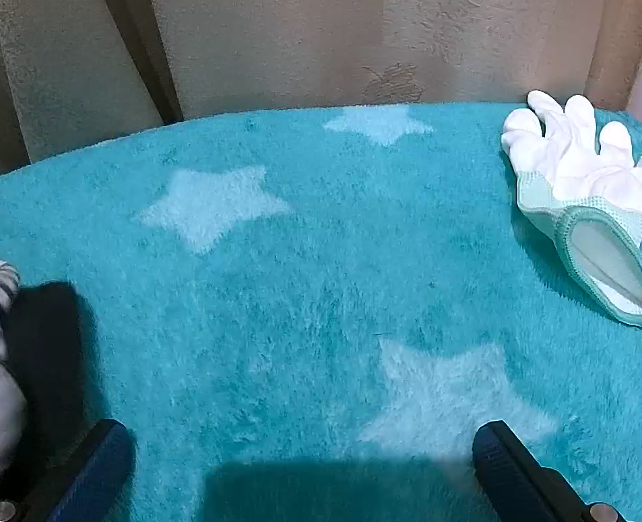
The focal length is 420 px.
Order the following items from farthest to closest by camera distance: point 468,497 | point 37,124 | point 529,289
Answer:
point 37,124 > point 529,289 > point 468,497

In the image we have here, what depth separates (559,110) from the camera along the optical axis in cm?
22.1

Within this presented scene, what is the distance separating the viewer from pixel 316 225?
0.510 feet

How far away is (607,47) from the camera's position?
0.226 metres

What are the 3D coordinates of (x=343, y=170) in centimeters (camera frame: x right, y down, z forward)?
(1.0, -3.9, 17.8)

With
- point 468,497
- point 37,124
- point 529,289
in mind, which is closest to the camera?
point 468,497

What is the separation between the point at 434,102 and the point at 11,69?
25.7 cm

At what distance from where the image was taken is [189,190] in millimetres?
169

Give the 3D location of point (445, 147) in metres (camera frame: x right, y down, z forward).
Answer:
(0.061, -0.056, 0.193)

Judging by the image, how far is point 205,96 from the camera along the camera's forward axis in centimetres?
21.8

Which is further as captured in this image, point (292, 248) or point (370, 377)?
point (292, 248)

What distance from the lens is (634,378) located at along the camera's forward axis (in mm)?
112

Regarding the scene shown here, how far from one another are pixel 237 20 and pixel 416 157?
0.382ft

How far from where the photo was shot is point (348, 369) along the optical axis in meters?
0.118

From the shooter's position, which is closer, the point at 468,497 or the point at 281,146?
the point at 468,497

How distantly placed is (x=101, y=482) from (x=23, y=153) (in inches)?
9.05

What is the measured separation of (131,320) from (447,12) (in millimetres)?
229

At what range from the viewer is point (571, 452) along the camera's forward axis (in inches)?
3.84

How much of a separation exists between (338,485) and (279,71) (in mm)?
206

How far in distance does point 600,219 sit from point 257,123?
0.534 ft

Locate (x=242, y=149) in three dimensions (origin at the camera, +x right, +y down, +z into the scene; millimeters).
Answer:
(-36, -53, 188)

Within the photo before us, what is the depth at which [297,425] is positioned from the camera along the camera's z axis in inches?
4.18

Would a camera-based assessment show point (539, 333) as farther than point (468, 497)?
Yes
